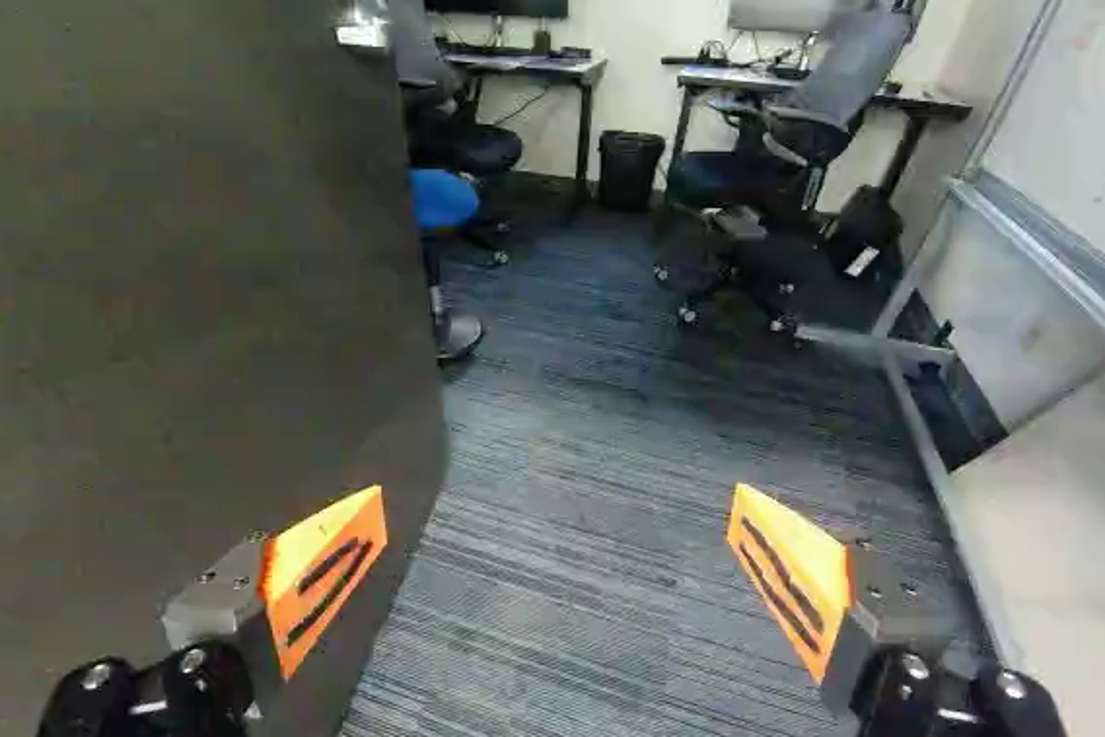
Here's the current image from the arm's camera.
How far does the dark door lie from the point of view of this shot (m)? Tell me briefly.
Somewhere near 0.37 meters.
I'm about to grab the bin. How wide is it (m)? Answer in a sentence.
That'd be about 0.32 meters.
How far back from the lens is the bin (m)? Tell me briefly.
Looks like 2.67 meters.
